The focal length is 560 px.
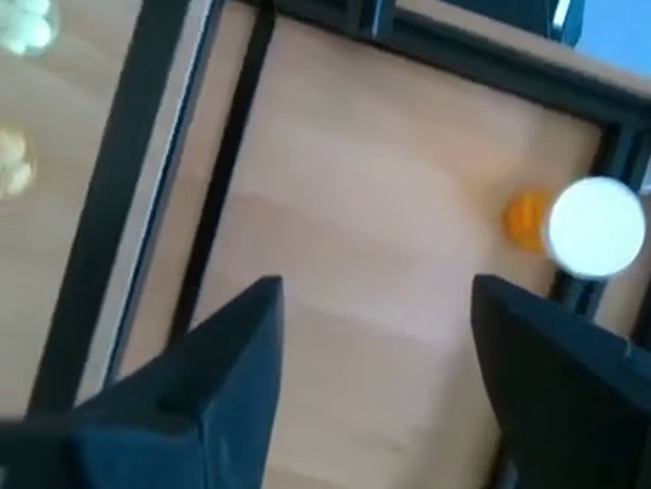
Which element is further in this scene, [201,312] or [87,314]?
[201,312]

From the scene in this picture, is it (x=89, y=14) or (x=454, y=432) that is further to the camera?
(x=454, y=432)

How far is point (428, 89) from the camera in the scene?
1.018 feet

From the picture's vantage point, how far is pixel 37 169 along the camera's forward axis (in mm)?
157

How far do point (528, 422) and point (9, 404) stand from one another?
0.144 m

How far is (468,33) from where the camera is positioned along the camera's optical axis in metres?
0.288

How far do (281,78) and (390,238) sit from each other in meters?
0.108

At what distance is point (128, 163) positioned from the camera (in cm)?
12.6

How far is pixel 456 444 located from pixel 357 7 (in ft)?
0.803

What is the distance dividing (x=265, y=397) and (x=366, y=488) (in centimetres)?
25.7

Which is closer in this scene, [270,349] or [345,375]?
[270,349]

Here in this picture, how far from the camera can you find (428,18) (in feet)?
0.940

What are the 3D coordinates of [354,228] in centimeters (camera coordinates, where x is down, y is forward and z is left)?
(-1.0, 31.4, -1.6)

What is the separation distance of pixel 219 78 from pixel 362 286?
0.141m

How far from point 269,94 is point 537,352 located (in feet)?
0.828

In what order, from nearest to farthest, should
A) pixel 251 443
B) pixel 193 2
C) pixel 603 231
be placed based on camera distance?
pixel 251 443 → pixel 193 2 → pixel 603 231

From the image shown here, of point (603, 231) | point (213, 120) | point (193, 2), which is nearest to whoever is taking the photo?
point (193, 2)

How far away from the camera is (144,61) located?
0.124m

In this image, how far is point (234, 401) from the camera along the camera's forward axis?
7.3cm

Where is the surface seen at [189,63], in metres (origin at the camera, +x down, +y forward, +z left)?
(-0.042, 0.127, 0.032)

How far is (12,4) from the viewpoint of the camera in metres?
0.153

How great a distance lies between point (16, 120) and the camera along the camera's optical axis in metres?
0.156

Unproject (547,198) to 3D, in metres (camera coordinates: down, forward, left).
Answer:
(-0.024, 0.287, -0.114)
